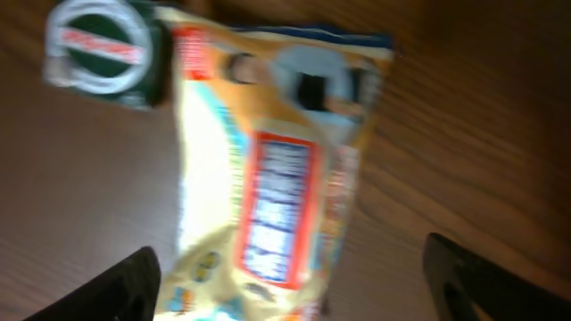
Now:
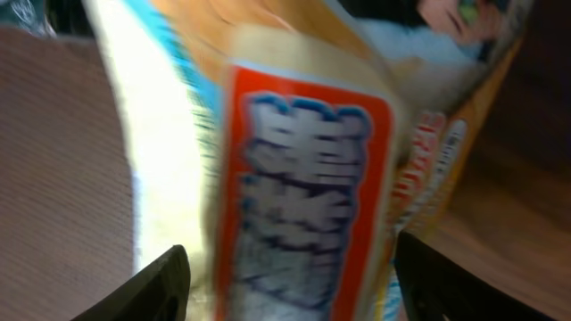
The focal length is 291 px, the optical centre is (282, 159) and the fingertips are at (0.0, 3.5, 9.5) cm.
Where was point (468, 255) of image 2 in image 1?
[362, 223]
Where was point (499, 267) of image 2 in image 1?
[377, 228]
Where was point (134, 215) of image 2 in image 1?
[178, 208]
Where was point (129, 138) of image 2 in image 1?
[185, 160]
